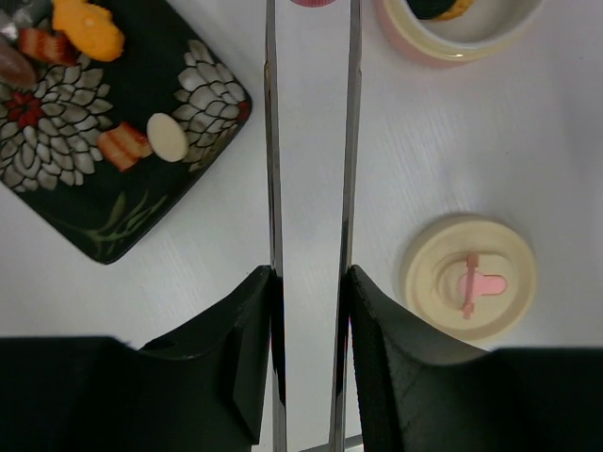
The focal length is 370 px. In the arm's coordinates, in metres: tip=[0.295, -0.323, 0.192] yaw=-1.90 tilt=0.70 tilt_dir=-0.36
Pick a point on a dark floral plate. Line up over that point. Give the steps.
Dark floral plate: pixel (105, 217)
Where the gripper would land: (306, 213)
Error right in the image ≈ -0.170 m
Error up in the image ≈ 0.001 m
Image right, in the arm's axes = (cos(yaw), sin(yaw)) = (cos(-1.90), sin(-1.90)) = (-0.323, -0.946)
Image up, in the arm's axes = (-sin(yaw), cos(yaw)) = (0.946, -0.323)
Move = error right · image right + error up · image up = -0.170 · (-0.323, -0.946) + 0.001 · (0.946, -0.323) = (0.056, 0.160) m
New position = tip + move = (0.295, -0.323) + (0.056, 0.160) = (0.351, -0.163) m
Length of the move = √(0.056² + 0.160²) = 0.170 m
Already lined up (within 0.02 m)? 0.170 ≥ 0.02, so no
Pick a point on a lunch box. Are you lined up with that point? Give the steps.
Lunch box: pixel (452, 43)
Where the gripper would land: (306, 213)
Error right in the image ≈ 0.098 m
Error up in the image ≈ 0.121 m
Image right, in the arm's axes = (cos(yaw), sin(yaw)) = (cos(-1.90), sin(-1.90)) = (-0.323, -0.946)
Image up, in the arm's axes = (-sin(yaw), cos(yaw)) = (0.946, -0.323)
Move = error right · image right + error up · image up = 0.098 · (-0.323, -0.946) + 0.121 · (0.946, -0.323) = (0.083, -0.132) m
New position = tip + move = (0.295, -0.323) + (0.083, -0.132) = (0.378, -0.455) m
Length of the move = √(0.083² + (-0.132)²) = 0.156 m
Lined up (within 0.02 m)? 0.156 ≥ 0.02, so no
